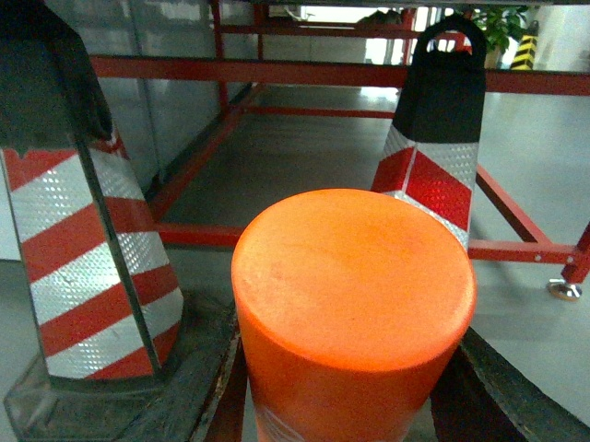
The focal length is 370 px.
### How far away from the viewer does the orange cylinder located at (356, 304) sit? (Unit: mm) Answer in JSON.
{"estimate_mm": 60}

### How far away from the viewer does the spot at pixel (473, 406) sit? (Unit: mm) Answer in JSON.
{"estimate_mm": 69}

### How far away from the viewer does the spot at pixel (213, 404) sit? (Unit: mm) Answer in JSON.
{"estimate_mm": 64}

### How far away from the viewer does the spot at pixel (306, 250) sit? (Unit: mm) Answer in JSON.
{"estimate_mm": 66}

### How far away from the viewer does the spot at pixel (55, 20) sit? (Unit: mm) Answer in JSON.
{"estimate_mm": 449}

